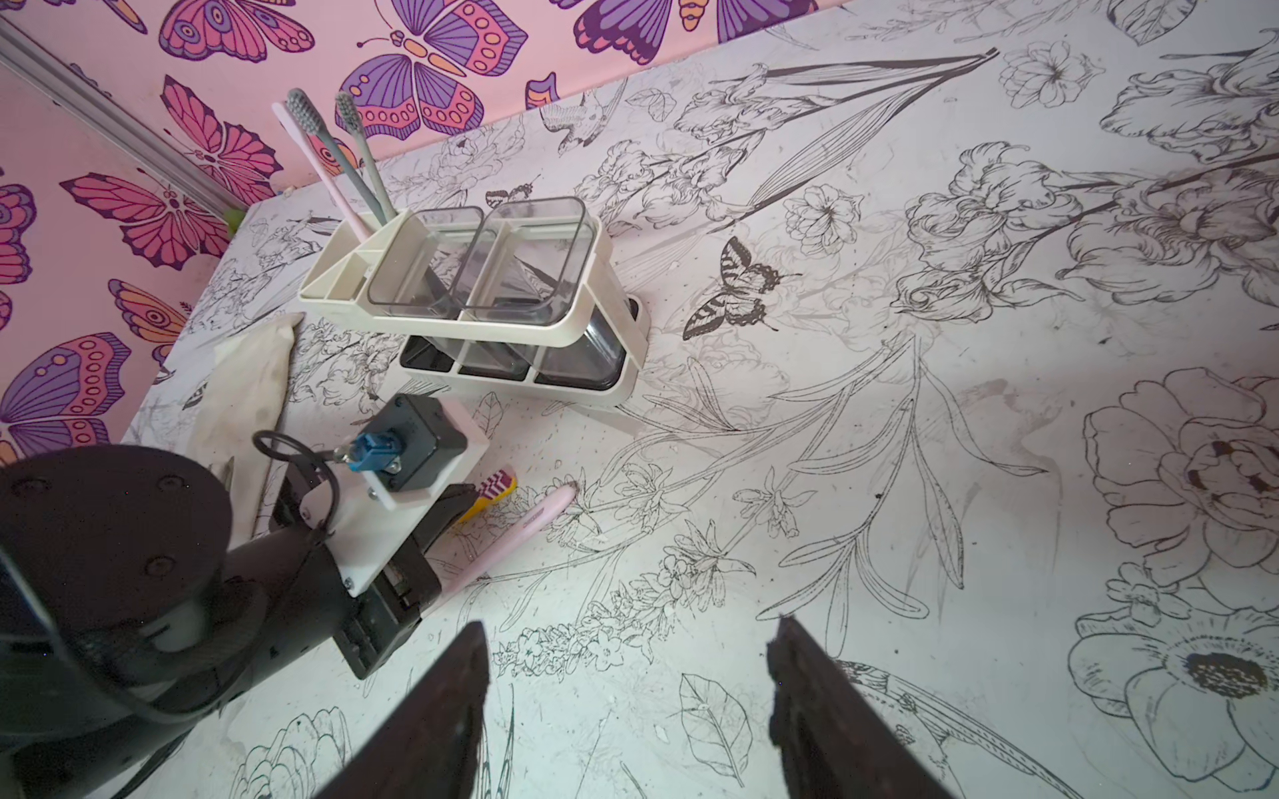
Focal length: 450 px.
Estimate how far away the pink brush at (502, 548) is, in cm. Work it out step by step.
Actual size ≈ 12.7 cm
Edges: (436, 606), (575, 486)
Size in pixels = √((575 - 436)² + (606 - 486)²) = 184 px
Distance = focal length × actual size / size in pixels = 450 × 12.7 / 184 = 31.1 cm
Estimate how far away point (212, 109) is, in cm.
61.4
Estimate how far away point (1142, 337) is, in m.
0.237
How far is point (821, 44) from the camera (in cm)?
41.4
